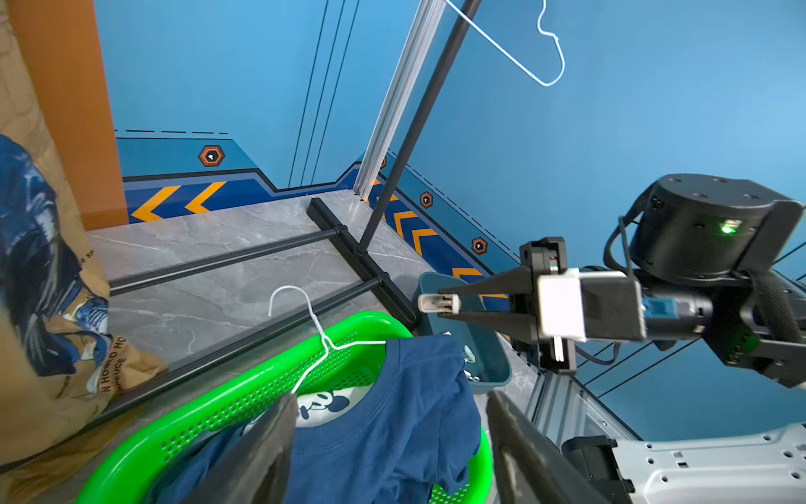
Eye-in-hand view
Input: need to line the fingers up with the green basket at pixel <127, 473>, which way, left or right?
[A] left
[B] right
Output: A
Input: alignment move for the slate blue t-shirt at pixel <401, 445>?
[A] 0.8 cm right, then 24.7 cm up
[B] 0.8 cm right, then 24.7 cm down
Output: B
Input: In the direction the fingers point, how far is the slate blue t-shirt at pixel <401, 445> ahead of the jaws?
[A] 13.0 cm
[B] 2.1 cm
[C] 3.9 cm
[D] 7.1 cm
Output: A
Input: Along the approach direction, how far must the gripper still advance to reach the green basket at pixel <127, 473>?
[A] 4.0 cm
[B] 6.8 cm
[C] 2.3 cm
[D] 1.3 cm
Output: B
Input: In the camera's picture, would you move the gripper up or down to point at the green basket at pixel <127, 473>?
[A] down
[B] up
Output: A
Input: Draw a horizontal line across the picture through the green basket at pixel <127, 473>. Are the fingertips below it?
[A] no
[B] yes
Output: A
